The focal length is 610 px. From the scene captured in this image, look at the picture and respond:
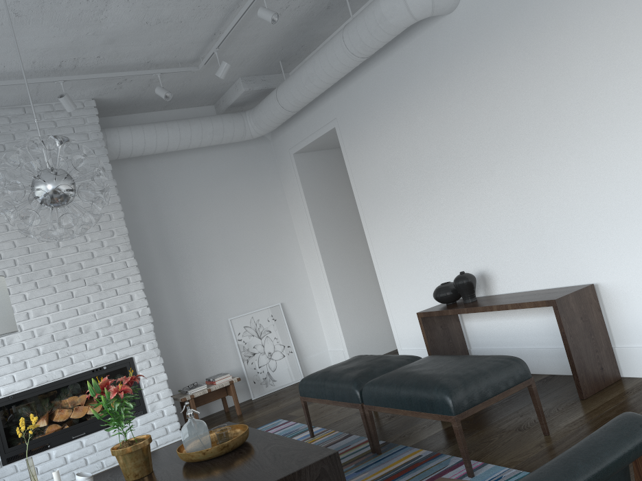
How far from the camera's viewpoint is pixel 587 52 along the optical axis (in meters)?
3.57

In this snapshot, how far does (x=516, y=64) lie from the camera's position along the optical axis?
4.01 meters

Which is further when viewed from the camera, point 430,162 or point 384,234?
point 384,234

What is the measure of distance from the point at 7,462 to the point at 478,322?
388 centimetres

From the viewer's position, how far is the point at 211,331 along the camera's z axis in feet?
21.1

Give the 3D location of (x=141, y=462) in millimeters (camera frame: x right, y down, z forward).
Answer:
(-908, 1123, 3096)

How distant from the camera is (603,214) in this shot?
371cm

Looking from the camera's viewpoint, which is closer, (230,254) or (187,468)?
(187,468)

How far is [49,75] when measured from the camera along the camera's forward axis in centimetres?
487

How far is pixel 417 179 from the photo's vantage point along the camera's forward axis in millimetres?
5095

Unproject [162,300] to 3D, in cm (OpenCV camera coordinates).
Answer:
(-161, 61, 622)

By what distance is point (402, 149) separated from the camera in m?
5.17

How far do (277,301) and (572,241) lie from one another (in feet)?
12.0

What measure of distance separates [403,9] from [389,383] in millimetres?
2569

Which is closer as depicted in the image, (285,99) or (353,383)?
(353,383)

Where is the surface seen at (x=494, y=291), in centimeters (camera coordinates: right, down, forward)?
(132, 39, 462)

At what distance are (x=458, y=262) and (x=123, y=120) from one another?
3743mm

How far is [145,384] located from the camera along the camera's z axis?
5438 millimetres

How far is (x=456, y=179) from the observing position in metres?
4.70

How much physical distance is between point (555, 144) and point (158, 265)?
13.3 feet

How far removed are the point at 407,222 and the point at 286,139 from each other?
211 cm

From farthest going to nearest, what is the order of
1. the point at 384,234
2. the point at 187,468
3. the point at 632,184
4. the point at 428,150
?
the point at 384,234 → the point at 428,150 → the point at 632,184 → the point at 187,468

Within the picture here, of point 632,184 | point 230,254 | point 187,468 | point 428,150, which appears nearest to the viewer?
point 187,468
